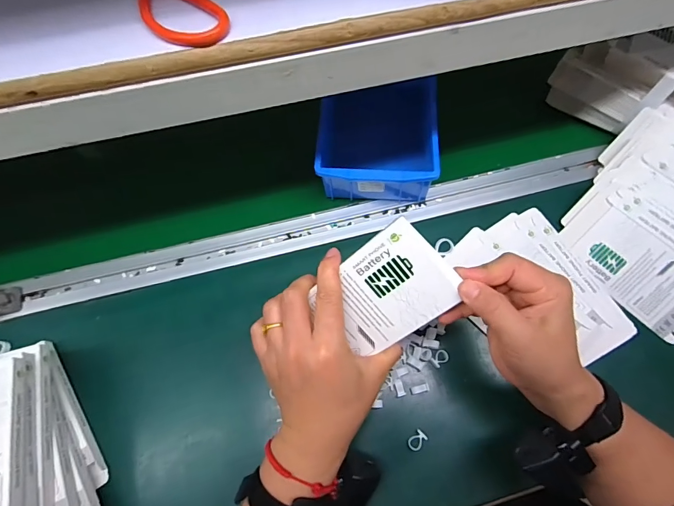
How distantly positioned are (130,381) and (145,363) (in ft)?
0.068

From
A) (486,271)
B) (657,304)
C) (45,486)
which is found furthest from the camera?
(657,304)

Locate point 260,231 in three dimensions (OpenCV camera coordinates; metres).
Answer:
(-0.088, -0.024, 0.465)

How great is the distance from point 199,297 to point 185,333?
39 mm

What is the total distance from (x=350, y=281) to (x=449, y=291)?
0.245 feet

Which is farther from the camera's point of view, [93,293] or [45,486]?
[93,293]

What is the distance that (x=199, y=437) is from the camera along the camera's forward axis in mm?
379

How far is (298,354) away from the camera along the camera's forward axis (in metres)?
0.271

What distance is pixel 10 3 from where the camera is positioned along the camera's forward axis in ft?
1.423

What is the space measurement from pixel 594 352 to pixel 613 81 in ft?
1.053

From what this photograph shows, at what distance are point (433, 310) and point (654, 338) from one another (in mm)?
289

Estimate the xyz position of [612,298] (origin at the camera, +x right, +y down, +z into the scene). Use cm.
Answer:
(30.3, 5.0, 39.5)

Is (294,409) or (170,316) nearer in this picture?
(294,409)

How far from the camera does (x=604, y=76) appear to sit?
0.446 metres

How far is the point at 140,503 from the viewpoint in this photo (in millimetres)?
355

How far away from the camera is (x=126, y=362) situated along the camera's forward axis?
411 millimetres

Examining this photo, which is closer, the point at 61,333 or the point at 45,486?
the point at 45,486

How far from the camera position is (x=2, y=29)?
17.53 inches

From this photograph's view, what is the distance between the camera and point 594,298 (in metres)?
0.391

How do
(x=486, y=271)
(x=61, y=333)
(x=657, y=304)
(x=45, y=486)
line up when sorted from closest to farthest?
1. (x=486, y=271)
2. (x=45, y=486)
3. (x=657, y=304)
4. (x=61, y=333)

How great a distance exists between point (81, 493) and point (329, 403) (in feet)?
0.806

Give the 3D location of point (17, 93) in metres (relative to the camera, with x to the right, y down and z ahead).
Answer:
(-0.189, -0.095, 0.253)

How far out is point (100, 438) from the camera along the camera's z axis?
0.383 m
